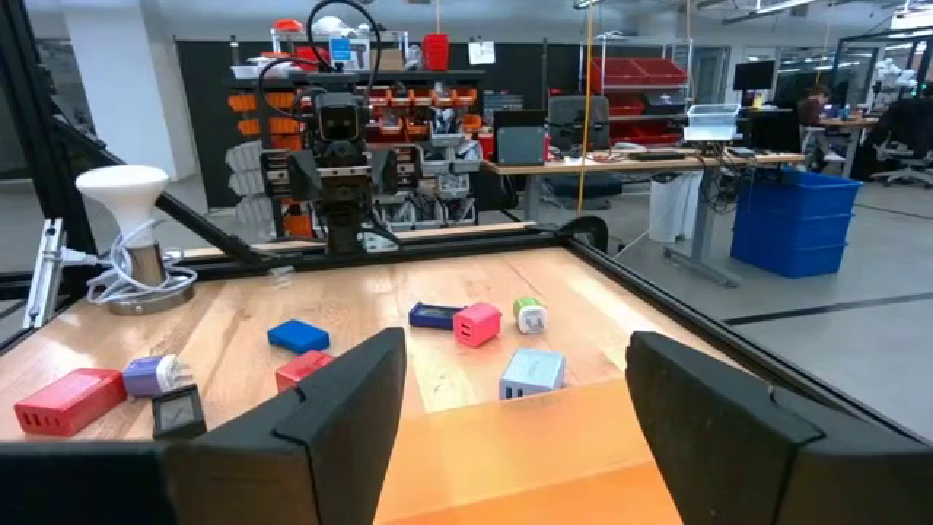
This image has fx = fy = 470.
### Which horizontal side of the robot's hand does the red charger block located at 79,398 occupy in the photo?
Left.

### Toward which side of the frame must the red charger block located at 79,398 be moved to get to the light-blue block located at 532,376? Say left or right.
Right.

